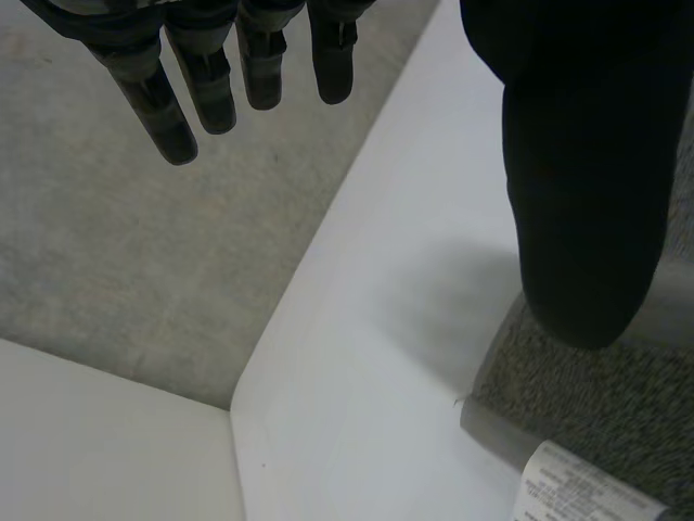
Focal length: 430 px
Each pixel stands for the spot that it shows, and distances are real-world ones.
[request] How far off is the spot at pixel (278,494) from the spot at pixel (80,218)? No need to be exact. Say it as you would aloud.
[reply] forty centimetres
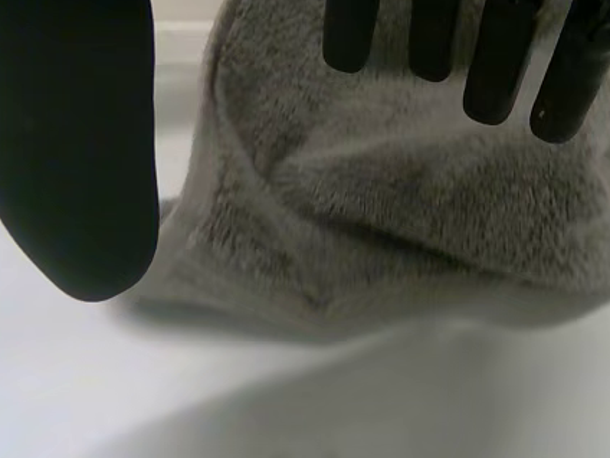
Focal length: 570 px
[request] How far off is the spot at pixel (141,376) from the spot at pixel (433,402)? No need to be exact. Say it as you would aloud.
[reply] twelve centimetres
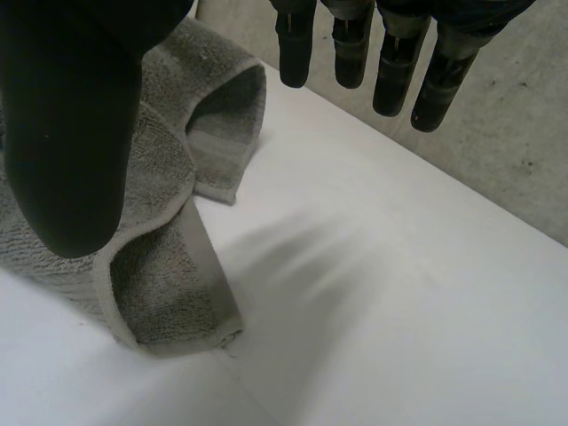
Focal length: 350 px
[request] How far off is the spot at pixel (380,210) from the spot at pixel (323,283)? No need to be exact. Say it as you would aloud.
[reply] fifteen centimetres
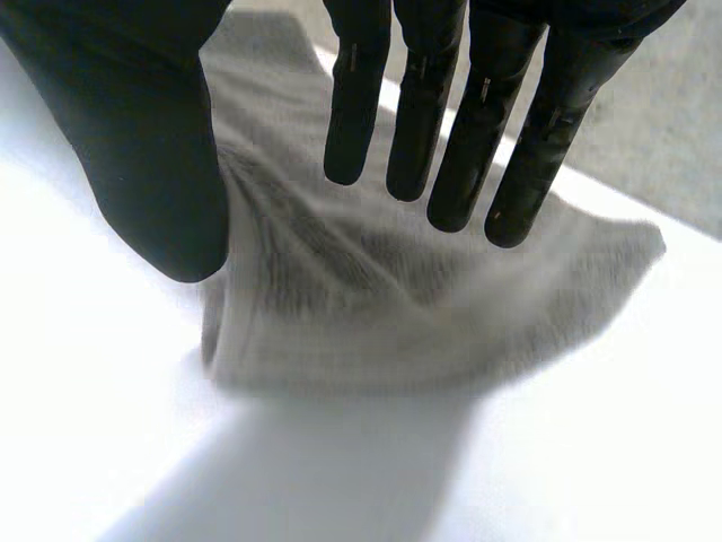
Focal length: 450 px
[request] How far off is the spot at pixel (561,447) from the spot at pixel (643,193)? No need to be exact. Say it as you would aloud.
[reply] forty-one centimetres
